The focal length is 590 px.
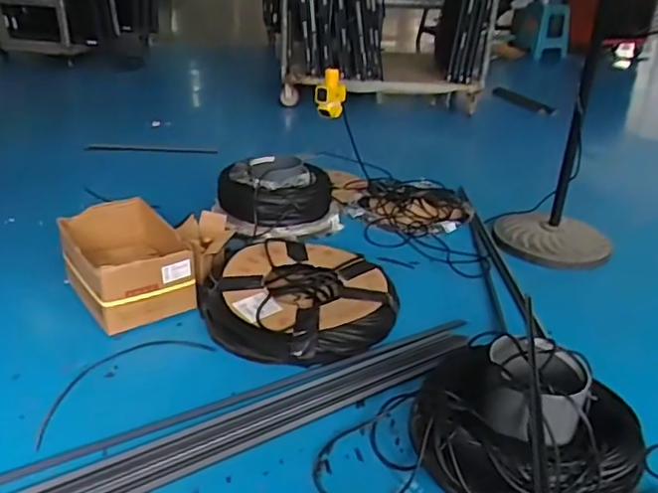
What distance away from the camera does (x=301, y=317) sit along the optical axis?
4.966 ft

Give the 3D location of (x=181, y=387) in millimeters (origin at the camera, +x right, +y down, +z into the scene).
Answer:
(-343, 327, 1383)

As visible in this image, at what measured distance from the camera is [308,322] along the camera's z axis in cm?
150.4

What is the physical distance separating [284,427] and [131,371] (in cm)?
40.3

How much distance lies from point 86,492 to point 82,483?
0.078 feet

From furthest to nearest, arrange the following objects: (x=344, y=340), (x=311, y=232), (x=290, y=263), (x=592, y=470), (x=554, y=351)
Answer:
1. (x=311, y=232)
2. (x=290, y=263)
3. (x=344, y=340)
4. (x=554, y=351)
5. (x=592, y=470)

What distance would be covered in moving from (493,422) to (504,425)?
35 millimetres

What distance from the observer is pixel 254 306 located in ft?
5.151

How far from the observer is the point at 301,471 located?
1191mm

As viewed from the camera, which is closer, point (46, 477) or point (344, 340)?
point (46, 477)

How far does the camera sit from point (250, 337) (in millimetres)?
1479

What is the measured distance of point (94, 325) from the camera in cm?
157.1

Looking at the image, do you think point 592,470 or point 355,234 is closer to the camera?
point 592,470

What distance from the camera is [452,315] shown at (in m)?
1.686

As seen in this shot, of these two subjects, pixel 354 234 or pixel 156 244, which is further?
pixel 354 234

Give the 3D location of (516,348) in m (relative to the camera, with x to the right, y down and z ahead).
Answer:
(0.381, 0.207, 1.208)

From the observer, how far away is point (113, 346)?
1.501 m

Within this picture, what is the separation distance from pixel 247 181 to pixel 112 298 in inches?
27.47

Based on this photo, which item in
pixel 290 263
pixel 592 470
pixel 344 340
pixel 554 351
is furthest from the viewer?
pixel 290 263

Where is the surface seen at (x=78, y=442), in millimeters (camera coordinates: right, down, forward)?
(-522, 409, 1238)

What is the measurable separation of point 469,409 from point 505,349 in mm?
143

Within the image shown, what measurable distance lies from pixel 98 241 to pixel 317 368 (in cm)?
75.4

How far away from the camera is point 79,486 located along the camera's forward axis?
113.7cm
